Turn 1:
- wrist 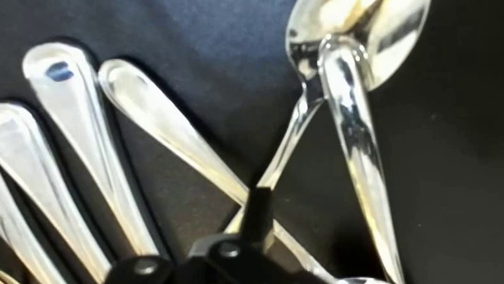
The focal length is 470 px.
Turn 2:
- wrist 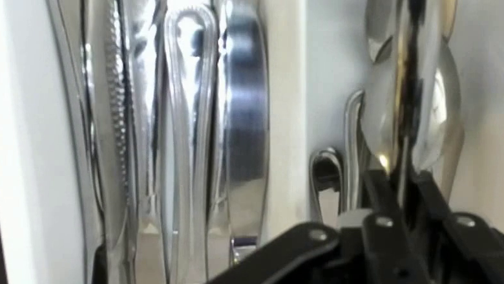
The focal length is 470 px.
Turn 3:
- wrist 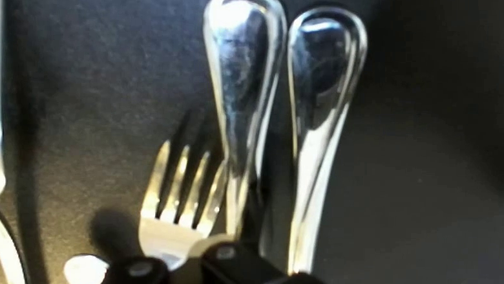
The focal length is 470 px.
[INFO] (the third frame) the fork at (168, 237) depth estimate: 7 in
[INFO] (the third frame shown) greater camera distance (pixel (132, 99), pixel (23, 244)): pixel (23, 244)
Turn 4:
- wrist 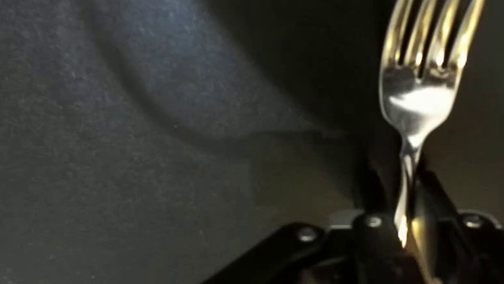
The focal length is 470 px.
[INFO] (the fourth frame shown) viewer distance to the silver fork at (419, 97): 6 in
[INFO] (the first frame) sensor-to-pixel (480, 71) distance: 6 in
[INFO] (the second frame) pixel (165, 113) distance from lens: 8 in
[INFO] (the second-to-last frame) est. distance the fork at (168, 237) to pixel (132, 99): 2 in
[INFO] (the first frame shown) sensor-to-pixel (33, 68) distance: 7 in
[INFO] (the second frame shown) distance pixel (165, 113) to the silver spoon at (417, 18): 4 in
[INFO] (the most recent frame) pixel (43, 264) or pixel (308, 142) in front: pixel (308, 142)
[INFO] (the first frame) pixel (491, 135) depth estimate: 6 in
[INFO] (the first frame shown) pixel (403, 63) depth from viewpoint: 6 in
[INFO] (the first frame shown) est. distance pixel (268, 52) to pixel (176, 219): 3 in
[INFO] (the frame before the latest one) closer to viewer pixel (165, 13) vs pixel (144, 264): pixel (144, 264)
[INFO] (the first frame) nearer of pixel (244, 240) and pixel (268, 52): pixel (244, 240)
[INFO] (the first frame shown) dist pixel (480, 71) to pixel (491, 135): 1 in
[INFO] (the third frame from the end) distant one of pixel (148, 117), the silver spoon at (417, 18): pixel (148, 117)
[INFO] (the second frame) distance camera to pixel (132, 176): 8 in
